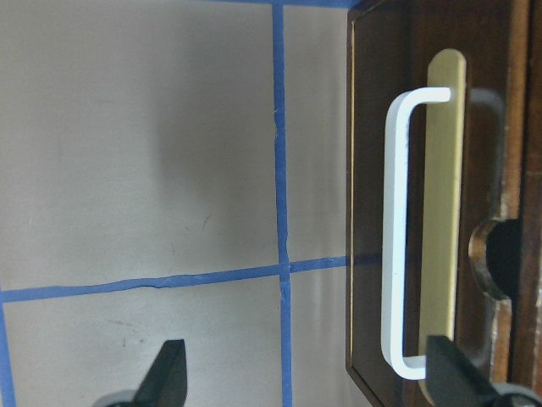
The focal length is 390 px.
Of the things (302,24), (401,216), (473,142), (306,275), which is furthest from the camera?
(306,275)

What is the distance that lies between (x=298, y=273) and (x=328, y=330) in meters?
0.069

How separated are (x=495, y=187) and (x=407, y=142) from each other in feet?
0.178

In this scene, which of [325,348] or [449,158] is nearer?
[449,158]

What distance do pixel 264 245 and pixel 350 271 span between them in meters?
0.088

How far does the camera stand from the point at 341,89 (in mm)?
360

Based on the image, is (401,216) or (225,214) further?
(225,214)

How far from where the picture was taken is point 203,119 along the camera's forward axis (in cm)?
33.4

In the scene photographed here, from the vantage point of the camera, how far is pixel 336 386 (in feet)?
1.321

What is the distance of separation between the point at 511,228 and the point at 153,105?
0.880 ft

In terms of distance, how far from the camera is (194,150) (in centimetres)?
33.6

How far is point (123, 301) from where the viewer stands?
339 millimetres

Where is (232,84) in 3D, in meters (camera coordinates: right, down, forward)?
(-0.035, -0.103, 0.336)

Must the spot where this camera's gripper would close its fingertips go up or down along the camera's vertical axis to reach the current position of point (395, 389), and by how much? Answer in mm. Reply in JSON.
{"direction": "down", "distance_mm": 84}

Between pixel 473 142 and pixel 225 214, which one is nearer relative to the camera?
pixel 473 142

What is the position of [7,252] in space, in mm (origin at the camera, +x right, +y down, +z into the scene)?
(-212, 38, 312)

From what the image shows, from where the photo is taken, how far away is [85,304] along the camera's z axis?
1.089ft

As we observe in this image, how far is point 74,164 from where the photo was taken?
315mm

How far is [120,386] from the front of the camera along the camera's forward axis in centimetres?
34.8

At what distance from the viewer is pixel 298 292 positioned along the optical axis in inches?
14.86

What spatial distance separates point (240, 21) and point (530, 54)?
0.228 m

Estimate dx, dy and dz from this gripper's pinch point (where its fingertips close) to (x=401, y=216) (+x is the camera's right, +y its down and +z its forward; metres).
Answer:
(0.063, -0.051, 0.071)

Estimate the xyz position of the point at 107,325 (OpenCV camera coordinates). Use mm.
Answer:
(-143, 103, 338)

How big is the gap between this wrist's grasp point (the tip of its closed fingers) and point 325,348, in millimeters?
252

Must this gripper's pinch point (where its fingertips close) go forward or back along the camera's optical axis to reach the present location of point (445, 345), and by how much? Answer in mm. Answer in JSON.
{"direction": "back", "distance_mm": 26}

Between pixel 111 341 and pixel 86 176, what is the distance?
143mm

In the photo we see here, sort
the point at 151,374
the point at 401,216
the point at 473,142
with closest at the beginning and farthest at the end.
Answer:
the point at 151,374 → the point at 473,142 → the point at 401,216
